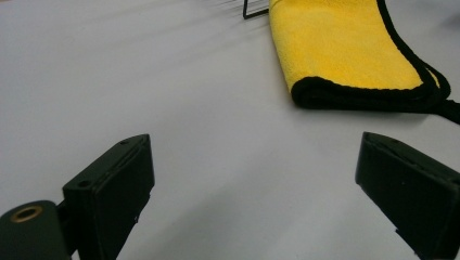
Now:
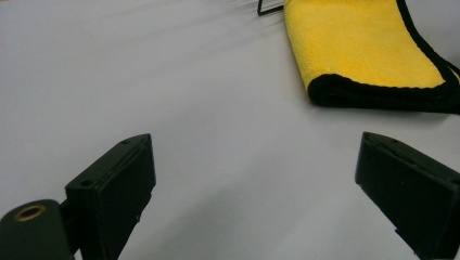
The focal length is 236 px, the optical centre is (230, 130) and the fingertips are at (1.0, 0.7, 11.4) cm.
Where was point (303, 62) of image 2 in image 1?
[286, 65]
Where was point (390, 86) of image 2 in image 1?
[371, 88]
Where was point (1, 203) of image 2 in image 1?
out of view
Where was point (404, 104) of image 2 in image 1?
[384, 105]
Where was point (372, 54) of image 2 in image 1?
[354, 57]
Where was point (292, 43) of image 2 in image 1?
[276, 47]
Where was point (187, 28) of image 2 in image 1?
[173, 31]
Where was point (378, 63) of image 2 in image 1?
[359, 65]
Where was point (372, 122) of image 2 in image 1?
[355, 124]
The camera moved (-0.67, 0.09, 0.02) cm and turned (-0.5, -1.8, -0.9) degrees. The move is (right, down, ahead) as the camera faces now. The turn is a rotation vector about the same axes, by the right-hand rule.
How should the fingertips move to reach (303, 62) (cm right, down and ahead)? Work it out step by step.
In image 1: (286, 65)
Lens distortion: small
Corrected for the turn = (286, 65) rotated by (0.5, 1.8, 0.9) degrees = (295, 63)
Disparity in x = 295 - 303 = -8 px, too small to triangulate
Estimated depth ≈ 21.6 cm
Right of the camera = (x - centre x) * depth / focal length = (303 - 230) * 21.6 / 236 = 6.7 cm
Down from the camera = (y - centre y) * depth / focal length = (62 - 130) * 21.6 / 236 = -6.2 cm
From the fingertips = (right, down, depth) - fingertips = (6.7, -6.2, 21.6) - (1.0, 0.7, 11.4) = (5.7, -6.9, 10.2) cm
Between the fingers? no
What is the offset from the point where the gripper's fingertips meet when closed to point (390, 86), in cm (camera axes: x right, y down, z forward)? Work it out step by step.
In image 1: (371, 88)
Lens distortion: small
Corrected for the turn = (371, 88) rotated by (0.5, 1.8, 0.9) degrees = (382, 87)
Disparity in x = 382 - 390 = -8 px, too small to triangulate
Estimated depth ≈ 19.5 cm
Right of the camera = (x - centre x) * depth / focal length = (390 - 230) * 19.5 / 236 = 13.2 cm
Down from the camera = (y - centre y) * depth / focal length = (86 - 130) * 19.5 / 236 = -3.6 cm
From the fingertips = (right, down, depth) - fingertips = (13.2, -3.6, 19.5) - (1.0, 0.7, 11.4) = (12.2, -4.3, 8.1) cm
Between the fingers? no
